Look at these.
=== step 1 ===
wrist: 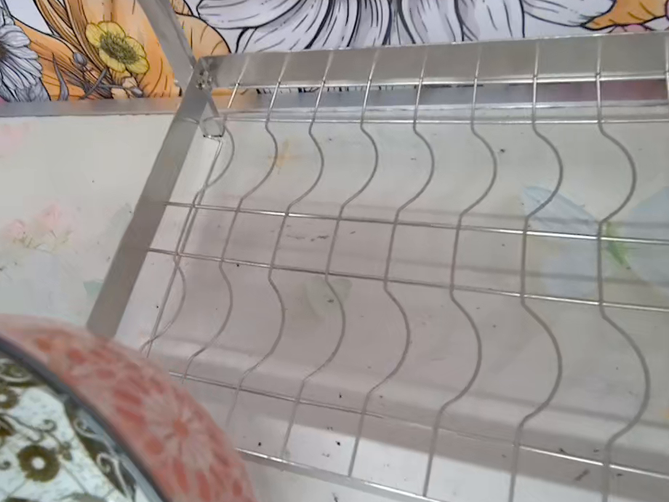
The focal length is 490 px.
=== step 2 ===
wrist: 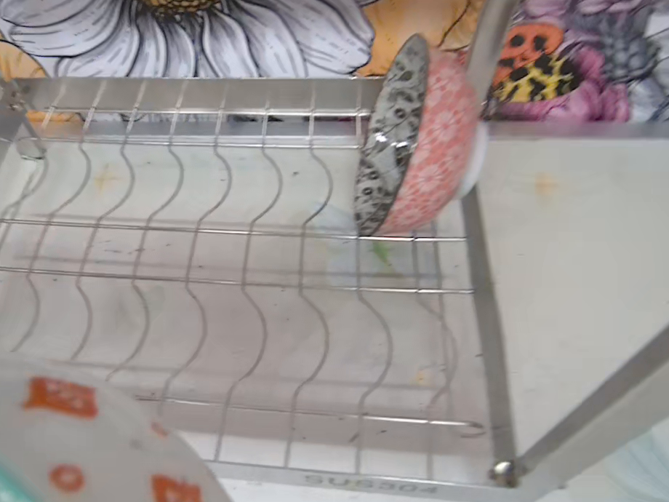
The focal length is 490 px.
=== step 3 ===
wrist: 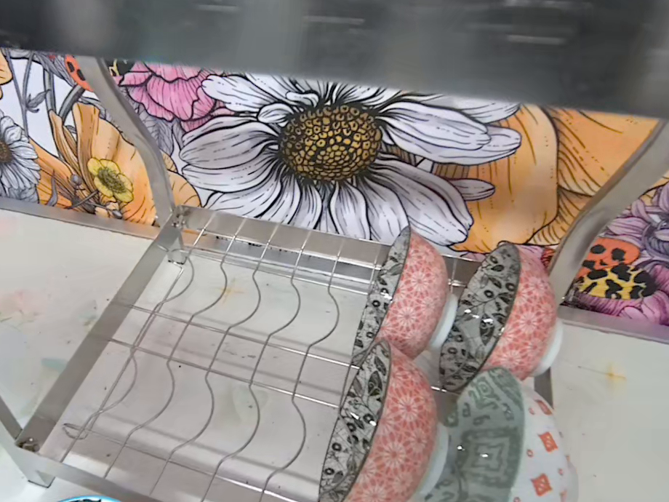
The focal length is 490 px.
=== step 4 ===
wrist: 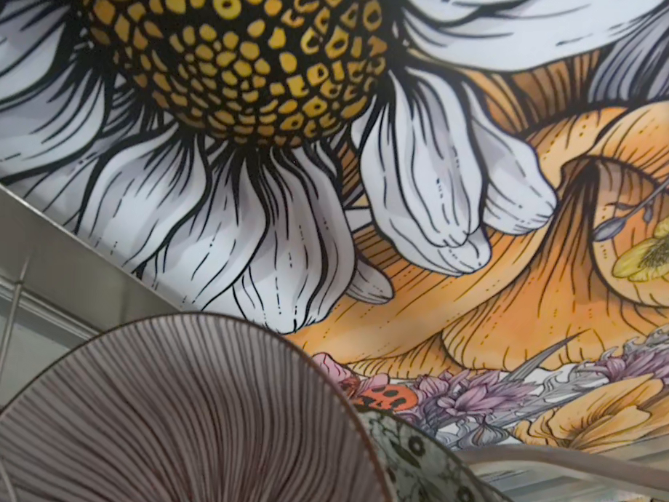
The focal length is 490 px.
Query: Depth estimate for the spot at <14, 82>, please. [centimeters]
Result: 15.6cm
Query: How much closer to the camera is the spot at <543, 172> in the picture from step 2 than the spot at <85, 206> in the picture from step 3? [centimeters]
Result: 19.2cm
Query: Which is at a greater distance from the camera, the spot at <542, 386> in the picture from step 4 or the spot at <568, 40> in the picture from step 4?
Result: the spot at <542, 386> in the picture from step 4
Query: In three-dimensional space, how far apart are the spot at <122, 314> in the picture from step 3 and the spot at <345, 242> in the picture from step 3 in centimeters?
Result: 23.1cm
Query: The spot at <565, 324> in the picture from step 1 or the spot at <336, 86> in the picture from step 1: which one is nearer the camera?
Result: the spot at <565, 324> in the picture from step 1
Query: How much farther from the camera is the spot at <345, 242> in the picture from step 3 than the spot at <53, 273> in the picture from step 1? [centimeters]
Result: 10.8cm
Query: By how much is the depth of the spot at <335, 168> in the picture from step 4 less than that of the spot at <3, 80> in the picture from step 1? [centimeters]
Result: 35.5cm
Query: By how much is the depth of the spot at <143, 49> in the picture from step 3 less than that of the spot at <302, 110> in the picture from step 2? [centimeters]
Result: 29.6cm
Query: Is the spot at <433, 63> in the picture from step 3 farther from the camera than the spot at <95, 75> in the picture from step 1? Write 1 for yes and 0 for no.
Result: 0
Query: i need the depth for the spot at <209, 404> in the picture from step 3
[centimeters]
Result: 42.2cm
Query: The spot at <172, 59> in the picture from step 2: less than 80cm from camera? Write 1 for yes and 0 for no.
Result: 1
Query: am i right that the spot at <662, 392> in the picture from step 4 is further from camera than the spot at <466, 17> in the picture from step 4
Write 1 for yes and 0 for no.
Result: 1
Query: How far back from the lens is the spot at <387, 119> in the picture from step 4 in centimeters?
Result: 19.7cm
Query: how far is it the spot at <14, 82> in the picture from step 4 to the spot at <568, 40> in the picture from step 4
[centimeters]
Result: 18.9cm
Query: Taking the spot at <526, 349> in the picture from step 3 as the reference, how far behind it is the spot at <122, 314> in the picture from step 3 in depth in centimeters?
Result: 7.6cm
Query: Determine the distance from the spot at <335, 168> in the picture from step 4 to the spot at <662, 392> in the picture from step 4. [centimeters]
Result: 38.7cm
